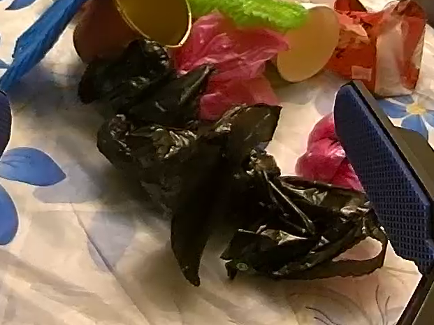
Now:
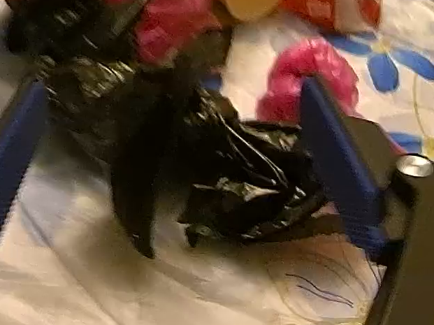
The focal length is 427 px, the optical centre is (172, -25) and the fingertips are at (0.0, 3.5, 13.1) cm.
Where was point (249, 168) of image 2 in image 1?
[285, 217]
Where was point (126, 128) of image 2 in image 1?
[188, 182]
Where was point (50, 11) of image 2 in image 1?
[127, 77]
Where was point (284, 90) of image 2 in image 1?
[321, 152]
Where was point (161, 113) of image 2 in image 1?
[217, 169]
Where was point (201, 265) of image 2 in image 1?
[237, 294]
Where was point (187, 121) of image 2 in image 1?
[237, 176]
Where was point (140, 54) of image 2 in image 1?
[200, 115]
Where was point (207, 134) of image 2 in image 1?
[253, 187]
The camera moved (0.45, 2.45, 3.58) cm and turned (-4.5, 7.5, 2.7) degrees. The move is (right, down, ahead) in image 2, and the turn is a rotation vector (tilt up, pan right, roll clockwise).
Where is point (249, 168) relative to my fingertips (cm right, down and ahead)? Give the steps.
Same point in image 1: (285, 217)
Lens distortion: too large to triangulate
Depth by eye ≈ 17.0 cm
Right of the camera ≈ 3.4 cm
Down from the camera ≈ 8.4 cm
From the fingertips = (right, down, depth) − fingertips = (3.4, 8.4, 17.0) − (0.0, 3.5, 13.1) = (3.4, 4.9, 3.9) cm
If I closed now, would that point be between the fingertips? no
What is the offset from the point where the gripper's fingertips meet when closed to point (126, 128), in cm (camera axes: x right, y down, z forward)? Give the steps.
Same point in image 1: (188, 182)
Lens distortion: too large to triangulate
Depth by eye ≈ 14.1 cm
Right of the camera ≈ -1.6 cm
Down from the camera ≈ 5.3 cm
From the fingertips = (right, down, depth) − fingertips = (-1.6, 5.3, 14.1) − (0.0, 3.5, 13.1) = (-1.6, 1.8, 1.0) cm
If I closed now, would that point be between the fingertips? no
